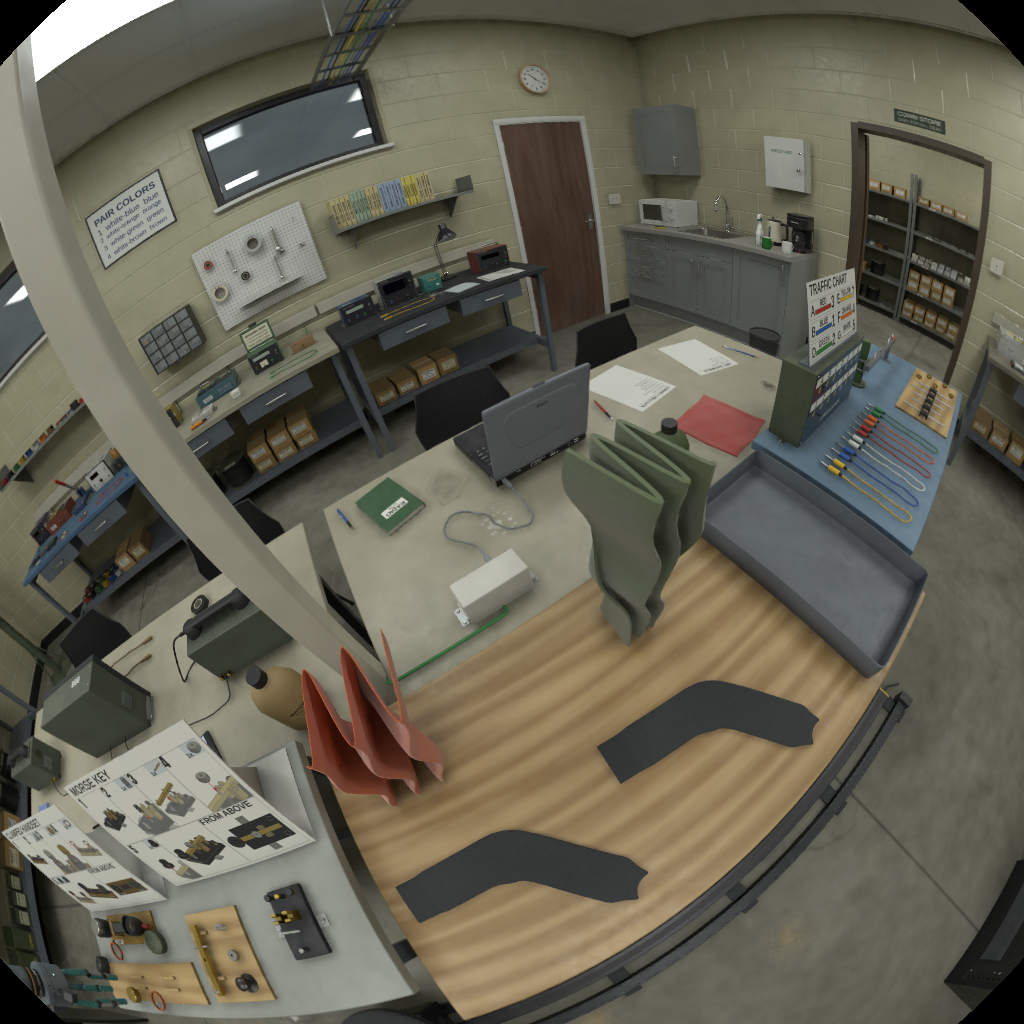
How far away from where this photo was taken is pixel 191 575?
2.291 meters

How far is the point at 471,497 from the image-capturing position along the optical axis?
1.133 m

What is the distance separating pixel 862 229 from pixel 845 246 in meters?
0.329

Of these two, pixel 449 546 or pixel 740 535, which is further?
pixel 449 546

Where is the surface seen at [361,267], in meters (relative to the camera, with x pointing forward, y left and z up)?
(2.436, 1.079, 1.752)

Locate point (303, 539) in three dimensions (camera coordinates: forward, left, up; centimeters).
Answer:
(115.3, 64.5, -8.5)

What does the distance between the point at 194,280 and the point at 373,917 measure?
319.7 cm

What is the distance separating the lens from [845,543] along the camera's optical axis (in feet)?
2.357

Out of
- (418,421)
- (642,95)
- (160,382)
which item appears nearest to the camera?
(418,421)

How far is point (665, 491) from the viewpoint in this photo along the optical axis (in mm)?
311

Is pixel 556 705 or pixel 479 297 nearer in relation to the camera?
pixel 556 705

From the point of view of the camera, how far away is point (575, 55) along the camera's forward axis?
190.7cm

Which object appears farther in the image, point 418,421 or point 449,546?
point 418,421

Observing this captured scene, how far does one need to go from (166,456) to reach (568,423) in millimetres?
957

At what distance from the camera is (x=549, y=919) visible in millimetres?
395

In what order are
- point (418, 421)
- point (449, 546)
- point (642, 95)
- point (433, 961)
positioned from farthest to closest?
point (642, 95)
point (418, 421)
point (449, 546)
point (433, 961)

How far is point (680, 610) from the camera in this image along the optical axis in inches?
28.64

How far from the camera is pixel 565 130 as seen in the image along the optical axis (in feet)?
7.909

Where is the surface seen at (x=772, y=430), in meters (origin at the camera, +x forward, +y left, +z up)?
(0.921, -0.692, 0.216)

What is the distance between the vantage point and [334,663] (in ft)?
2.197

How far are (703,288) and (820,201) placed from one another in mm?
1393

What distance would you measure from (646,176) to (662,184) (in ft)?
0.620

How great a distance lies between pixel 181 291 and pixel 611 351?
2.755 m
